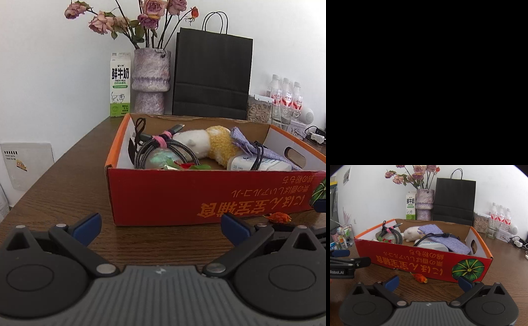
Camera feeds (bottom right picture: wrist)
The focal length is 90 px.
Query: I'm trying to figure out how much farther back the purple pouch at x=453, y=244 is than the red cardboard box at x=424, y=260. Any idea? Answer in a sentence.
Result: In this image, the purple pouch at x=453, y=244 is behind the red cardboard box at x=424, y=260 by roughly 6.9 cm.
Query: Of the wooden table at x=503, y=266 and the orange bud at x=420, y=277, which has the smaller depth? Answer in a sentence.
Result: Between the wooden table at x=503, y=266 and the orange bud at x=420, y=277, the one closer to the camera is the orange bud.
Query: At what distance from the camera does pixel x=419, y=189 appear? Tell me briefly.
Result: Pixel x=419, y=189 is at a depth of 49.5 cm.
